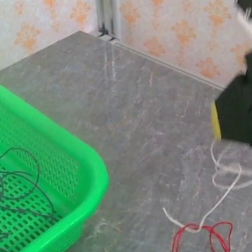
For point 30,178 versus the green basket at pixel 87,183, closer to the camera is the green basket at pixel 87,183.
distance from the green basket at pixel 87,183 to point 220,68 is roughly 17.9 inches
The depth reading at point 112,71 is 26.7 inches.
